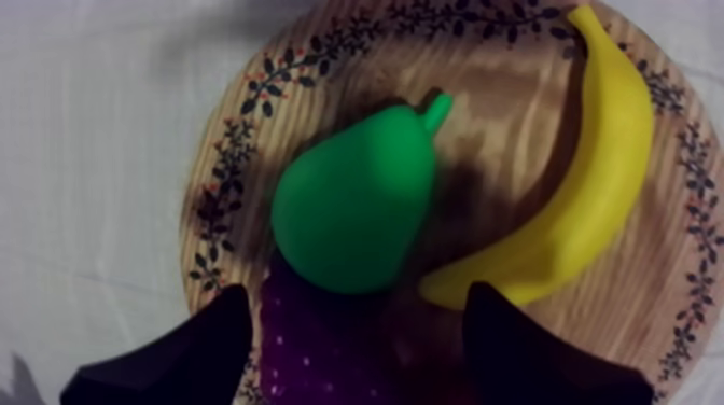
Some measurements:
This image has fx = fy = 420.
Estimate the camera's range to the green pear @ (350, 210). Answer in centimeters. Around 15.6 cm.
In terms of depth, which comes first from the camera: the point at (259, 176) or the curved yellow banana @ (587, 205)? The curved yellow banana @ (587, 205).
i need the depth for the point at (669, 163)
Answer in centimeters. Around 17.0 cm.
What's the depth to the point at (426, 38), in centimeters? Around 17.6 cm.
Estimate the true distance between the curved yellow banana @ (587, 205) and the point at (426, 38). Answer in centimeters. Around 10.0 cm.
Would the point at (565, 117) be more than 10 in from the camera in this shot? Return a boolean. False
